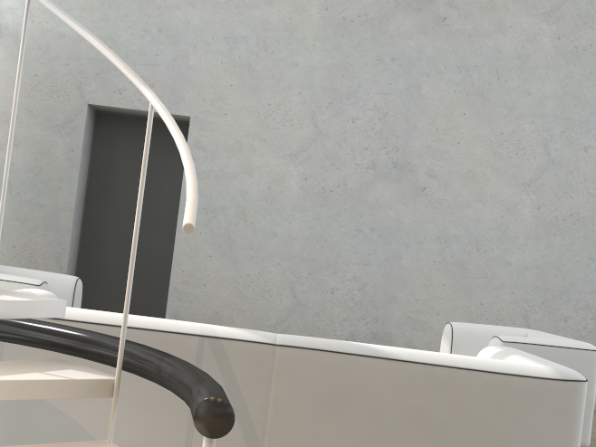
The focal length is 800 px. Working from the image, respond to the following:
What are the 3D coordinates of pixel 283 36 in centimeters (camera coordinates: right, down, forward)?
(-13, -163, 703)

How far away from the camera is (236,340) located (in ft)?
10.6

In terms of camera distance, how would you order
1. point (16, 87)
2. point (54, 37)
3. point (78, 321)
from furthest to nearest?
point (54, 37) > point (78, 321) > point (16, 87)

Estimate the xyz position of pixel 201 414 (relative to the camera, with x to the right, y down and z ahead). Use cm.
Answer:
(-23, 45, 189)

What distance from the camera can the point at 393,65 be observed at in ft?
23.2

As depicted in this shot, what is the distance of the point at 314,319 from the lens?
698 centimetres

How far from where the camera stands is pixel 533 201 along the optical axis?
23.4ft

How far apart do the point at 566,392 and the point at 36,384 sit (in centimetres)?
211

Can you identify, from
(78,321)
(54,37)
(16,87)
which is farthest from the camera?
(54,37)

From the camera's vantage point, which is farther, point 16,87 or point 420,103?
point 420,103

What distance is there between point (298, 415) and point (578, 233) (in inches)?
183

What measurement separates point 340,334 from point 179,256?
5.08 ft

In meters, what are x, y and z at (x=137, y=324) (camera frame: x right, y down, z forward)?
(-0.65, 0.41, 3.22)

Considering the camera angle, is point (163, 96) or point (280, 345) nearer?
point (280, 345)

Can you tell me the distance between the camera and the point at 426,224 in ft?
23.2

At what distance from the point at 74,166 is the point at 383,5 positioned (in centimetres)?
303

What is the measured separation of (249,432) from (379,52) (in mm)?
4588

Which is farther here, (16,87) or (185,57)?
(185,57)

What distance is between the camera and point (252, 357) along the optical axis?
3230 millimetres

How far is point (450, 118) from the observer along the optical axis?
7.10m

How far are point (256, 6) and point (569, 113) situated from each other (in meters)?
2.88

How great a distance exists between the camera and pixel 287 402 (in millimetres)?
3234

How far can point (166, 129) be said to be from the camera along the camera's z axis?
7.29m
